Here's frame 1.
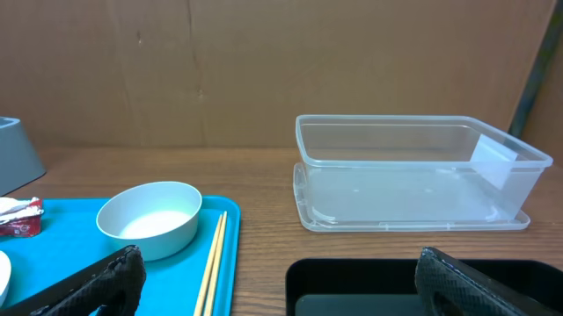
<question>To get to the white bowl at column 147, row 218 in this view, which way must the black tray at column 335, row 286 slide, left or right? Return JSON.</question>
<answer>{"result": "left"}</answer>
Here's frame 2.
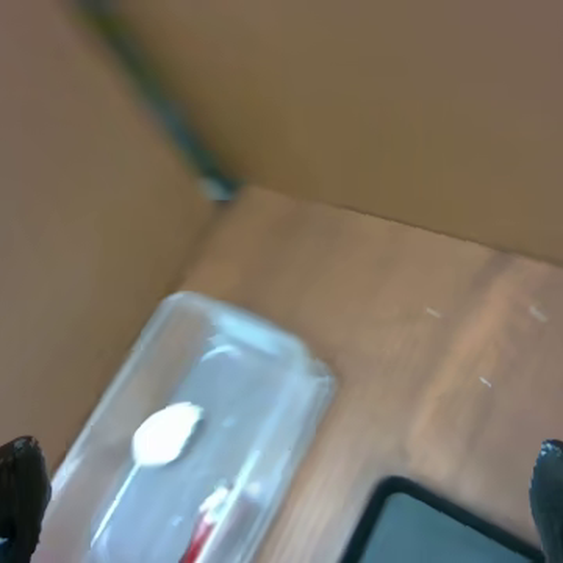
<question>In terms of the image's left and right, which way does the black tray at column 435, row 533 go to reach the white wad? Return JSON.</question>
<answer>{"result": "left"}</answer>
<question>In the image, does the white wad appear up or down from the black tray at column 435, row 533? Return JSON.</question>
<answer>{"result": "up"}</answer>
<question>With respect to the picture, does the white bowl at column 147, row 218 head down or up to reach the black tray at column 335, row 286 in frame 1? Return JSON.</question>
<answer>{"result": "down"}</answer>
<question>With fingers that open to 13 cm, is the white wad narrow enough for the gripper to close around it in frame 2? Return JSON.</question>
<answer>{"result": true}</answer>
